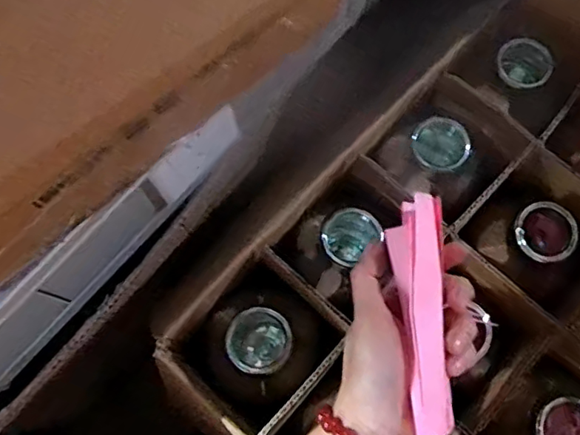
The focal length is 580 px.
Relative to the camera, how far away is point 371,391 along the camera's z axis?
0.34m

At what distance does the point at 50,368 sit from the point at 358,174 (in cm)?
33.4

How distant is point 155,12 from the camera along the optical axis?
0.23 meters

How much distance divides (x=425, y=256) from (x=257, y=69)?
0.485 ft

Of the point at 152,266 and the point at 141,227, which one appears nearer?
the point at 141,227

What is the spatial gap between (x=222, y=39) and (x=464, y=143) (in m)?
0.28

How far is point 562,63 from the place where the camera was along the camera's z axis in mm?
535

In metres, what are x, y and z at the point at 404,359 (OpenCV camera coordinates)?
(0.068, 0.084, 0.341)

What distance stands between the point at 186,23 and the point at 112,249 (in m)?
0.27

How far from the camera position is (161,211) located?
493 mm

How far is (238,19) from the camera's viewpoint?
0.892ft

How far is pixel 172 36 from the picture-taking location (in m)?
0.25

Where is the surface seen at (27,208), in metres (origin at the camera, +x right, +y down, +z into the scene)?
(-0.122, -0.004, 0.276)

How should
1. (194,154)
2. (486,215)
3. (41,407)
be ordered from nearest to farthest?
(194,154) → (486,215) → (41,407)

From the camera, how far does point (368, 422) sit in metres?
0.34

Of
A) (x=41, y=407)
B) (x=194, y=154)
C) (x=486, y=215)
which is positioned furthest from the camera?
(x=41, y=407)

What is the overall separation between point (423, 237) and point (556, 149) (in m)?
0.26

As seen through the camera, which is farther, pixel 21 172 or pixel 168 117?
pixel 168 117

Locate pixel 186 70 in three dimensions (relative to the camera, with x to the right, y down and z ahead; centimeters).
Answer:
(-4.8, -6.8, 27.5)

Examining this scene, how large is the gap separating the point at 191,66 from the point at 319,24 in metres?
0.11

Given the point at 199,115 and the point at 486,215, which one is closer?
the point at 199,115

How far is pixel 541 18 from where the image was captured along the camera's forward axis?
0.53 meters

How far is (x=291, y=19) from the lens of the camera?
0.32 m
